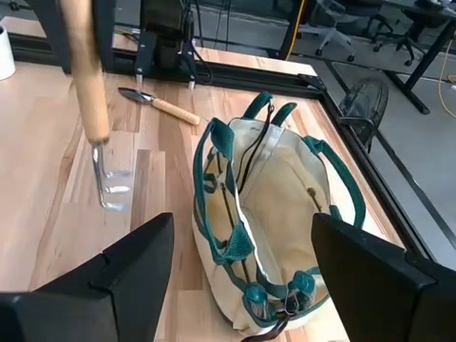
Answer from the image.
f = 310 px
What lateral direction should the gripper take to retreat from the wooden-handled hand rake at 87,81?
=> Right.
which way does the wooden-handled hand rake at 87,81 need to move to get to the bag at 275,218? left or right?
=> Right.
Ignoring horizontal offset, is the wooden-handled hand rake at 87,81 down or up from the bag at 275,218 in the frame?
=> Up.
